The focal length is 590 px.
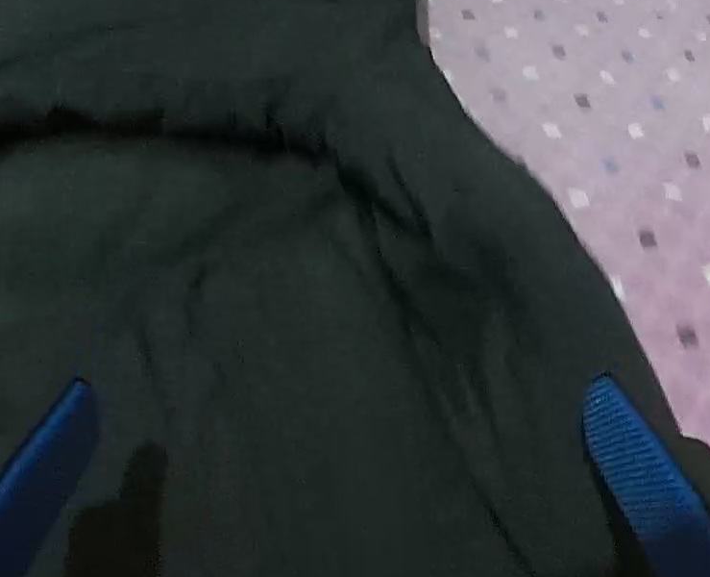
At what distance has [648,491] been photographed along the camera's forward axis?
8.7cm

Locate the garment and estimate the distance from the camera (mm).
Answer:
(144,196), 214 mm

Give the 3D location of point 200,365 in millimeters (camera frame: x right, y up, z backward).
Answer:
(-43, -22, -162)

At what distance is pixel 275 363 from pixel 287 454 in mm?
28

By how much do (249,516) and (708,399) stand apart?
0.163 meters

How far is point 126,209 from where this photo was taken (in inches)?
8.25

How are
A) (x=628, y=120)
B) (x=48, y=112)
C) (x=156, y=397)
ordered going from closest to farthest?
(x=156, y=397)
(x=48, y=112)
(x=628, y=120)

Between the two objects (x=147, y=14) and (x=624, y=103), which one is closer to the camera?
(x=147, y=14)

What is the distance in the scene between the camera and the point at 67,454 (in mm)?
97

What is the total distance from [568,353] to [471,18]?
0.926 feet

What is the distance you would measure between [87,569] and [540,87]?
30.8cm

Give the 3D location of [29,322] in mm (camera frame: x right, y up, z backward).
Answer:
(-105, -14, -172)

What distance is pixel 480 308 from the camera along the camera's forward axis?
0.556ft

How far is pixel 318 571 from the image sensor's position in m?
0.124

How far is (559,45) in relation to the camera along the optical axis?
333 mm

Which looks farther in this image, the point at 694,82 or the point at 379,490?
the point at 694,82

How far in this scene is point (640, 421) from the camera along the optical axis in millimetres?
95

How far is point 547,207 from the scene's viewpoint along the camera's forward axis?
0.183m
